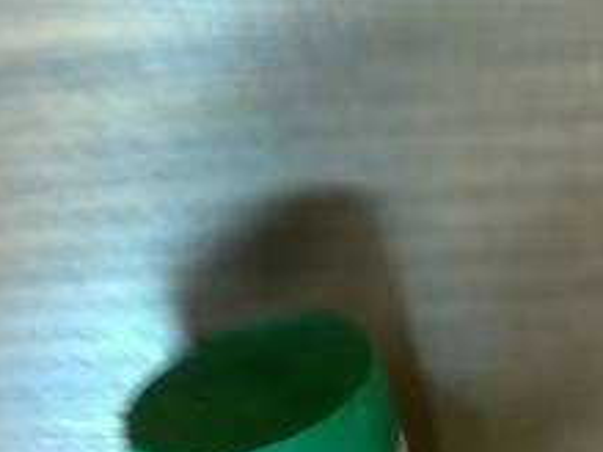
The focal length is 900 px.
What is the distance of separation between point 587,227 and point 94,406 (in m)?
0.152

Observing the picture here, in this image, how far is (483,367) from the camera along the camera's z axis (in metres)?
0.266

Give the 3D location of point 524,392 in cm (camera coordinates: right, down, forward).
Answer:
(6.7, 4.9, 26.8)

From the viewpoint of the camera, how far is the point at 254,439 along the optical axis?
20.6cm

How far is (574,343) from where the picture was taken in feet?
0.858

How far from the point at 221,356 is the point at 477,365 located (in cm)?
7.7

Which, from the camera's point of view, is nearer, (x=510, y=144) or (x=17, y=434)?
(x=510, y=144)

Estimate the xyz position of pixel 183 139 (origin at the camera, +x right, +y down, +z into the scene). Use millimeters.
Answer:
(-31, -24, 244)

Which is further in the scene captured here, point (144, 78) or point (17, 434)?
point (17, 434)

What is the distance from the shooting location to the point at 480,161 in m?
0.243

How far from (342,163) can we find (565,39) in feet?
0.227

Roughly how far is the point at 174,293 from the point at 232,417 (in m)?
0.055

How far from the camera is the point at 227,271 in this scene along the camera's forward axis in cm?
25.8

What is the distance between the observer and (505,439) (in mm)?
274

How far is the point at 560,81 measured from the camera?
235 millimetres

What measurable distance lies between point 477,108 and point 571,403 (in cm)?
9.6

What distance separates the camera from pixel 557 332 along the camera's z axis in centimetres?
26.1

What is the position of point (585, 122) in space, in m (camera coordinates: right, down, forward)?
(0.078, -0.028, 0.238)

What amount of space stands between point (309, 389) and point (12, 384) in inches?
3.98

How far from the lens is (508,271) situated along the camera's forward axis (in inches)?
10.02
